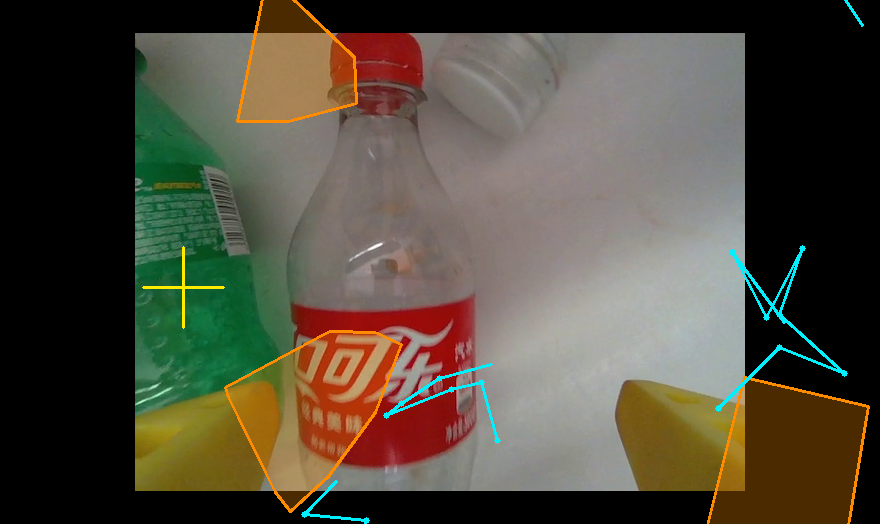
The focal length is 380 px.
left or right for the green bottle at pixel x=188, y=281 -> Left.
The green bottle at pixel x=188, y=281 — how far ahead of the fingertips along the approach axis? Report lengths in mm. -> 31 mm.
